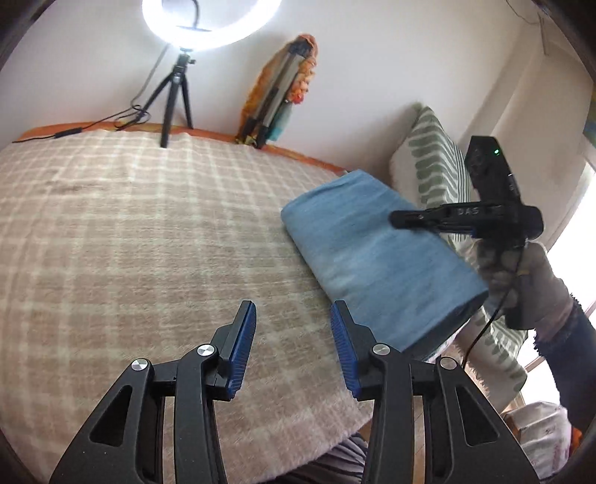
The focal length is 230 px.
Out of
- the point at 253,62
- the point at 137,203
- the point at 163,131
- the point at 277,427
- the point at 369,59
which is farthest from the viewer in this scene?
the point at 369,59

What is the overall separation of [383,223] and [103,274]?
0.30m

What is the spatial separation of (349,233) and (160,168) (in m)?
0.30

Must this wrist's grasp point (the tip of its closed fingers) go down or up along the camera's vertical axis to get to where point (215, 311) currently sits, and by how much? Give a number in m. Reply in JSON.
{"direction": "down", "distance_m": 0.024}

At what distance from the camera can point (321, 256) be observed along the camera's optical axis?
0.867ft

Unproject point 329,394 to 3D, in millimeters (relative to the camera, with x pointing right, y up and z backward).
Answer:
(34, -138, -183)

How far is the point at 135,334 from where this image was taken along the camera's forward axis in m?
0.14

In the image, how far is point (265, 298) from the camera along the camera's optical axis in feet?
0.77

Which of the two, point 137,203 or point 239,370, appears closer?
point 239,370

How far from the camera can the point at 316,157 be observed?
2.428ft

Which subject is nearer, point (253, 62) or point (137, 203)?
point (137, 203)

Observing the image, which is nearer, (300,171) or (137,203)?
(137,203)

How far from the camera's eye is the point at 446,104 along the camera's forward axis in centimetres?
72.3

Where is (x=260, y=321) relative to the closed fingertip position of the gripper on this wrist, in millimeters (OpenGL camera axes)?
(-32, -36, -82)

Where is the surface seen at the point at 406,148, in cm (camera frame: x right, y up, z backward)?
(43.0, 38.0, -74.3)

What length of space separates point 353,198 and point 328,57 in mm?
499

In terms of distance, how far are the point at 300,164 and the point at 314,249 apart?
0.40 m

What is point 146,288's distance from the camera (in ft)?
0.58

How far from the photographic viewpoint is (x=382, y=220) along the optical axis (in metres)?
0.25

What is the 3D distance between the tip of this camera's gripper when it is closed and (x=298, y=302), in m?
0.12

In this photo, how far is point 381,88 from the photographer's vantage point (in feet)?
1.95

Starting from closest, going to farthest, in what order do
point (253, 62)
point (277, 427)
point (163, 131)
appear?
point (277, 427) → point (163, 131) → point (253, 62)

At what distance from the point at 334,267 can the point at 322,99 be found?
566 mm

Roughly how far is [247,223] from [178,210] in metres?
0.10

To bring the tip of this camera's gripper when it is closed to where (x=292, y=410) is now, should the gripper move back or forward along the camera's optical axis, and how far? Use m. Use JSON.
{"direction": "forward", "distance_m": 0.028}

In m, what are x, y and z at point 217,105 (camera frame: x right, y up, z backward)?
(-0.193, 0.360, -0.477)

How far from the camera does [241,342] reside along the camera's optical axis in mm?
86
